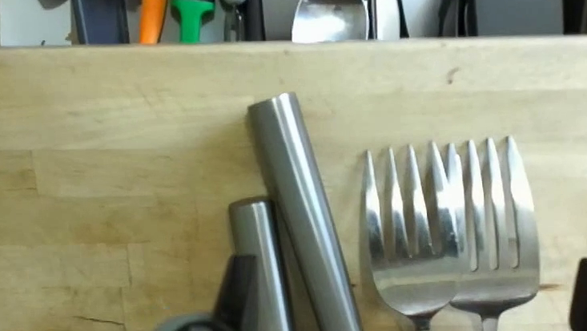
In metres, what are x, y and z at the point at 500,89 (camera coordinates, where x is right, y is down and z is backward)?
(0.091, -0.033, -0.262)

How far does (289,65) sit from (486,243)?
119 millimetres

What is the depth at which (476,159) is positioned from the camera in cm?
26.6

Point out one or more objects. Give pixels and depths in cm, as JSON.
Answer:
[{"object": "counter", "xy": [1, 300], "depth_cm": 29.3}]

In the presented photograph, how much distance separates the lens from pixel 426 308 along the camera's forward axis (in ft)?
0.894

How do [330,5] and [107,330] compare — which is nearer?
[107,330]

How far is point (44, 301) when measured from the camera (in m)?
0.293

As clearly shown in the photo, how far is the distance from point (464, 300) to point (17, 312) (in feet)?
0.727

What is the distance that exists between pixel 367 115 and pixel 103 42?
0.779ft

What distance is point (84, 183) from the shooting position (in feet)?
0.914

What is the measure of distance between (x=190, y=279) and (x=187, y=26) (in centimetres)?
20.5

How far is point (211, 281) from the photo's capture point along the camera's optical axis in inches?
11.31

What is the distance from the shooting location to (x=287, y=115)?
250 mm

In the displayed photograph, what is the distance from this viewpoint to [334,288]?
0.261 m

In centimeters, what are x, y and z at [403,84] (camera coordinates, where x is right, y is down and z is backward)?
(4.9, -3.5, -26.4)

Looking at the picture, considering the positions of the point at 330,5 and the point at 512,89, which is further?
the point at 330,5

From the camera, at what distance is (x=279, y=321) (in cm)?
26.6

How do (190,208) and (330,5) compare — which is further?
(330,5)
